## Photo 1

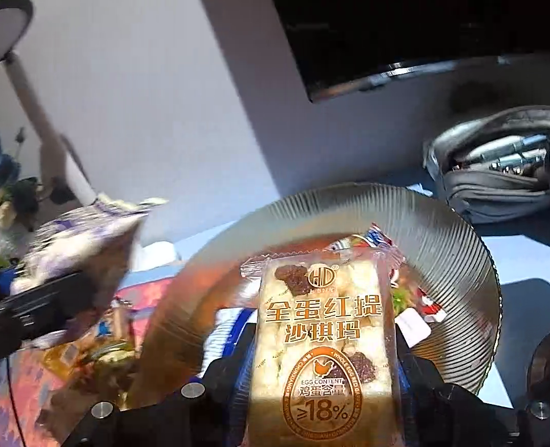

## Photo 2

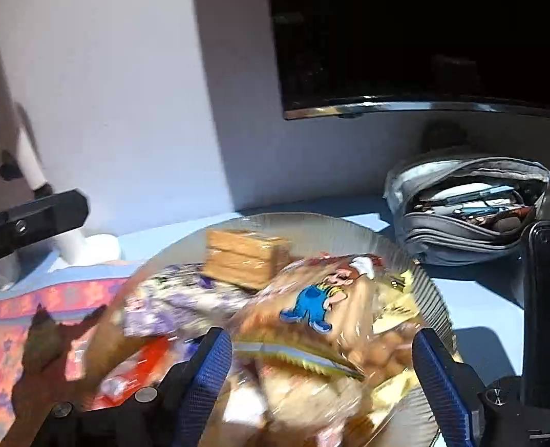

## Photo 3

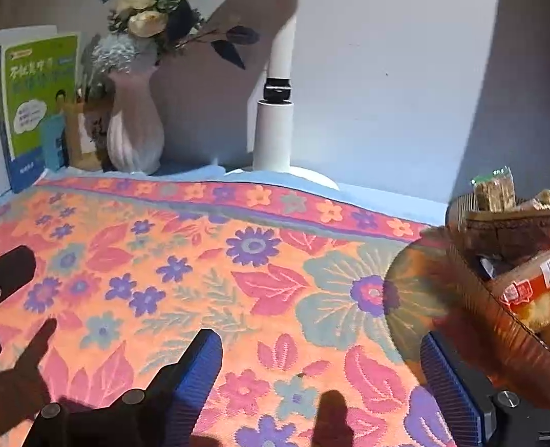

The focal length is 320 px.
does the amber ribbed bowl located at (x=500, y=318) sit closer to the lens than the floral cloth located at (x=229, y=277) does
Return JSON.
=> {"answer": true}
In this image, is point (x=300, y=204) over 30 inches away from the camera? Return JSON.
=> {"answer": false}
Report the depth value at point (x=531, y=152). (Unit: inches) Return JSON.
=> {"answer_in": 13.5}
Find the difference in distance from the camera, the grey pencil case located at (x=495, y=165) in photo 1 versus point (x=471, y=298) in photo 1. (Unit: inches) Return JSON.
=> {"answer_in": 3.8}
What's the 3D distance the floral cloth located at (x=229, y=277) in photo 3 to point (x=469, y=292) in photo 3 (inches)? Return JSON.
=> {"answer_in": 6.9}
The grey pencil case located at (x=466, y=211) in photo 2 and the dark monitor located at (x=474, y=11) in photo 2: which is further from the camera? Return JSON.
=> {"answer": "grey pencil case"}
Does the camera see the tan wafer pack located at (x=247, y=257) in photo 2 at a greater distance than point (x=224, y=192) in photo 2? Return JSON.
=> {"answer": false}
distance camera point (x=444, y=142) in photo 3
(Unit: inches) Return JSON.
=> {"answer_in": 15.3}
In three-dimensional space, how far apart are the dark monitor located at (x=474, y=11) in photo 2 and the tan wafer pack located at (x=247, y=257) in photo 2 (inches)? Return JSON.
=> {"answer_in": 12.1}
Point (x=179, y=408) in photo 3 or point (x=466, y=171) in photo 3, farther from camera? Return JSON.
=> {"answer": "point (x=466, y=171) in photo 3"}
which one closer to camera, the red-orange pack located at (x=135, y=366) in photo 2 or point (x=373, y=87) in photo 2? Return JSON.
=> {"answer": "red-orange pack located at (x=135, y=366) in photo 2"}
